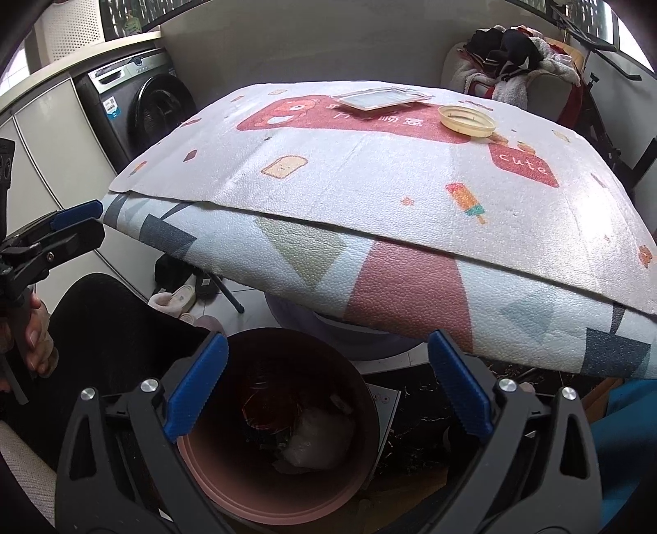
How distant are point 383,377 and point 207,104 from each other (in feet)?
4.59

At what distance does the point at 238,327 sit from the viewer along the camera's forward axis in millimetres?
697

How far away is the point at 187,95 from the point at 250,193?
1117 mm

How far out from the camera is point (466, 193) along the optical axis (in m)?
0.20

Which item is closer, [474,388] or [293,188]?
[474,388]

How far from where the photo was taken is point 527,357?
11.6 centimetres

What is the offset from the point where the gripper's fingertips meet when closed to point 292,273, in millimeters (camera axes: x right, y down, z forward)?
(-27, -29, 47)

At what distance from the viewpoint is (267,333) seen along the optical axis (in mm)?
311

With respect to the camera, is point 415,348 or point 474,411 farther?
point 415,348

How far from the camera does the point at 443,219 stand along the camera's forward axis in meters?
0.18

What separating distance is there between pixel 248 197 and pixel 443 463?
644 mm

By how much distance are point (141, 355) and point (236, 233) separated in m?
0.22

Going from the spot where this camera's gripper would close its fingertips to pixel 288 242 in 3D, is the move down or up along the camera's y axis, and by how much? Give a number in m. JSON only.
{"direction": "up", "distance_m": 0.052}

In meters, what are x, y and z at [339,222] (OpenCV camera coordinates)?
(0.008, -0.030, 0.189)

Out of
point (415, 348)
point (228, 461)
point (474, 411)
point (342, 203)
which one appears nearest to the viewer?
point (474, 411)

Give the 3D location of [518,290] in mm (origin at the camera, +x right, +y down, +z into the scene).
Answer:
(128, 18, 135)

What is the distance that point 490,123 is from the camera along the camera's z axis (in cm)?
27.2

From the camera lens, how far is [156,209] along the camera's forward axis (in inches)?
10.20

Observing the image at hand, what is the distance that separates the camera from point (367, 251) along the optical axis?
0.17 m

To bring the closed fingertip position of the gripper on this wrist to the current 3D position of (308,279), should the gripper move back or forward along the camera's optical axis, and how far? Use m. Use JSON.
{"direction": "forward", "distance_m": 0.043}

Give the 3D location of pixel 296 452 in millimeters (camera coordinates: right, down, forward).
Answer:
(-52, 302, 319)

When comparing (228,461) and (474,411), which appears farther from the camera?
(228,461)

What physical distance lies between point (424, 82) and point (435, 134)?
1.12 m

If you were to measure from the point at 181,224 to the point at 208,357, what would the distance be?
193mm

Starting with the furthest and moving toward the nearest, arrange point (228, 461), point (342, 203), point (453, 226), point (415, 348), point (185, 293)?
point (185, 293) > point (415, 348) > point (228, 461) > point (342, 203) > point (453, 226)

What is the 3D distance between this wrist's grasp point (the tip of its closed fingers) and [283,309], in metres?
0.43

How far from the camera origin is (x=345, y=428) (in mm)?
345
